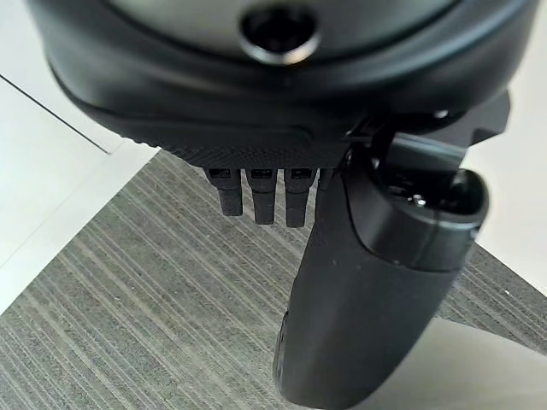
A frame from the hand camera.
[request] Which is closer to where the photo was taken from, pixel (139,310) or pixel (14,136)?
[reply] Pixel (14,136)
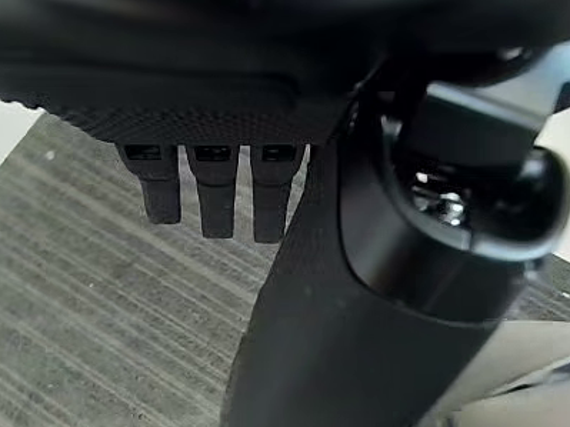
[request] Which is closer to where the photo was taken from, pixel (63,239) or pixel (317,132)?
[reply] Pixel (317,132)
